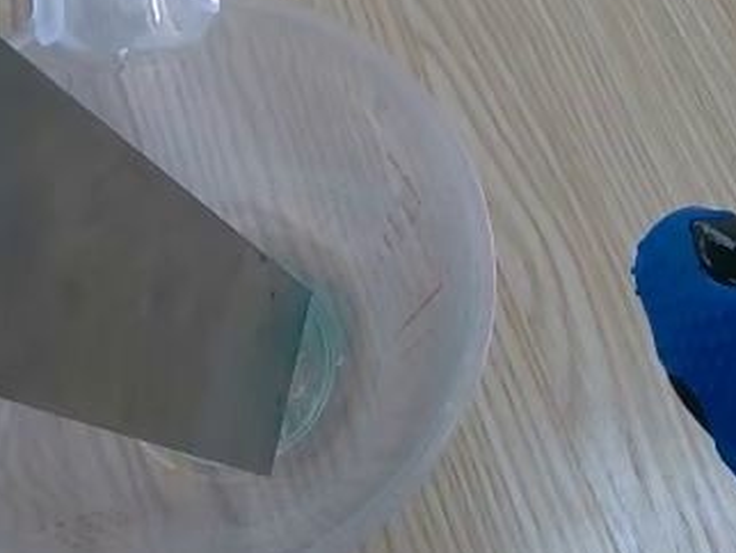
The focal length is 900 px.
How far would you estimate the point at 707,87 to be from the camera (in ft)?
0.773

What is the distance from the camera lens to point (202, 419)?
17.2 cm

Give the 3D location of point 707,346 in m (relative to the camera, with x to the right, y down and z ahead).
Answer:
(0.038, 0.008, 0.101)

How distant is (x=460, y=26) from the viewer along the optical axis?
0.781 ft

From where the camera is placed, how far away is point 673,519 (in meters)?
0.210

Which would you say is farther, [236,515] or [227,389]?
[236,515]

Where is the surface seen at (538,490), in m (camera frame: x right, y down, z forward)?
(0.039, 0.049, 0.211)

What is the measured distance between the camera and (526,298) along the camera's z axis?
22.1cm

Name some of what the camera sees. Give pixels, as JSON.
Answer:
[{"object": "clear measuring cup", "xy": [467, 209]}]

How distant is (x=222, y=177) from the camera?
0.226m

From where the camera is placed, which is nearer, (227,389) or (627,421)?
(227,389)

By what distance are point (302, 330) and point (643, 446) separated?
0.085 metres

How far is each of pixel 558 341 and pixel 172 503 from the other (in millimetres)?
98

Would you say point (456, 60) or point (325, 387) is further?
point (456, 60)

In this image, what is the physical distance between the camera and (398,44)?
0.237 m

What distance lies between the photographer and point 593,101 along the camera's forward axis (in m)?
0.234

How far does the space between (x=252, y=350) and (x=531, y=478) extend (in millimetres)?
73

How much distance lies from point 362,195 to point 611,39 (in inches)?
3.23
